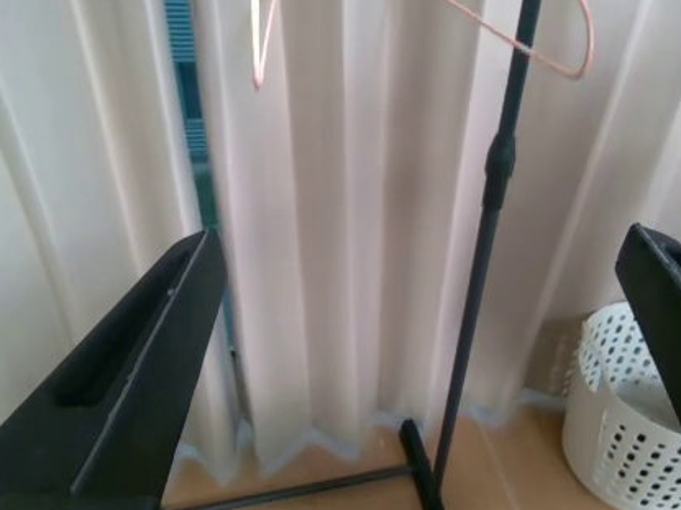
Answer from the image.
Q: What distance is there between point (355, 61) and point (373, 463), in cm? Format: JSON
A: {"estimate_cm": 88}
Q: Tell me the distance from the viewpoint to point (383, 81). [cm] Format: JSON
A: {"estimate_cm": 79}
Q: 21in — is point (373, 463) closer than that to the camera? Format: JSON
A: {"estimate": false}
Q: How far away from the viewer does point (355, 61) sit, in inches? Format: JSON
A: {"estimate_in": 28}
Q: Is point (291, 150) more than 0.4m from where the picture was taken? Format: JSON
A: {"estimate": true}
